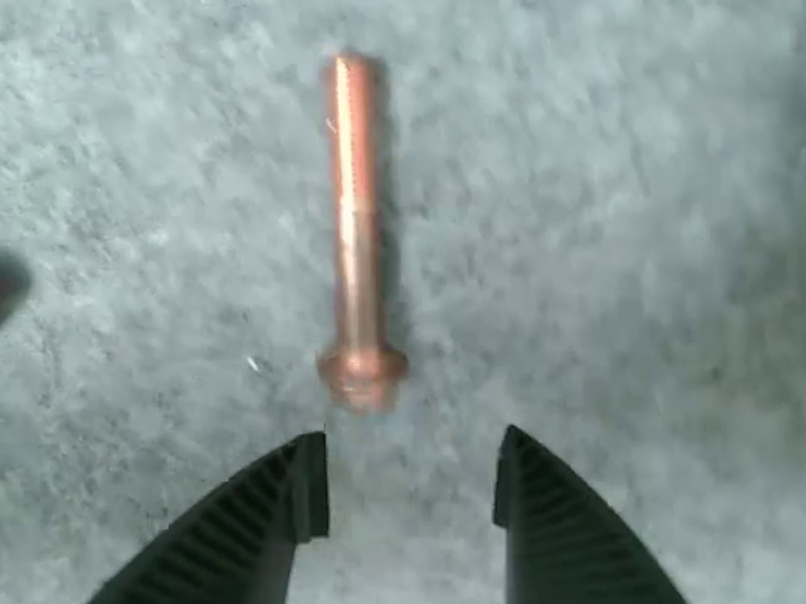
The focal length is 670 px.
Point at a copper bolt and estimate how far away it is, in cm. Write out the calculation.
Pixel: (354, 234)
Edge pixels: (361, 409), (373, 65)
Size in the image = sqrt((373 - 361)^2 + (409 - 65)^2) = 344 px
Real size ≈ 7.7 cm
Distance = focal length * real size / size in the image = 670 * 7.7 / 344 = 15.0 cm
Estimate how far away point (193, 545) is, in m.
0.098
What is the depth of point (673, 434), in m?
0.171
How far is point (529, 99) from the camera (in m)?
0.137
